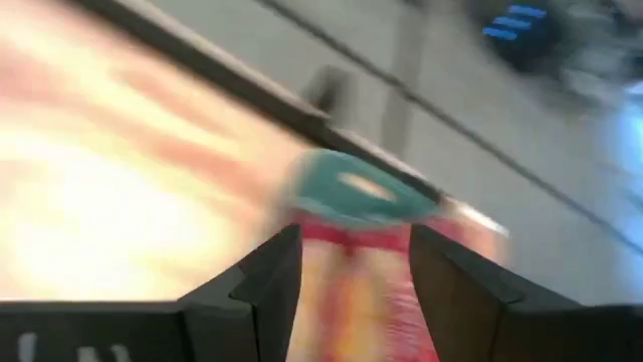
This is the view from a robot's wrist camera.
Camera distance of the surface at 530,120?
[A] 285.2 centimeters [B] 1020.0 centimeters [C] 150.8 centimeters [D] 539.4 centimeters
A
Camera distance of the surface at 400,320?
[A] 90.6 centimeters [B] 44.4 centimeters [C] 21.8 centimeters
C
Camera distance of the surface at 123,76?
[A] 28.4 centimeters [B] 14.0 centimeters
A
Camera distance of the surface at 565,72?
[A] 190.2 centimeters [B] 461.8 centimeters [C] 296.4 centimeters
C
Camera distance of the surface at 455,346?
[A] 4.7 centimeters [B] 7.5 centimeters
B
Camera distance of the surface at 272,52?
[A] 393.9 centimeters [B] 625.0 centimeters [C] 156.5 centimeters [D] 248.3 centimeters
C
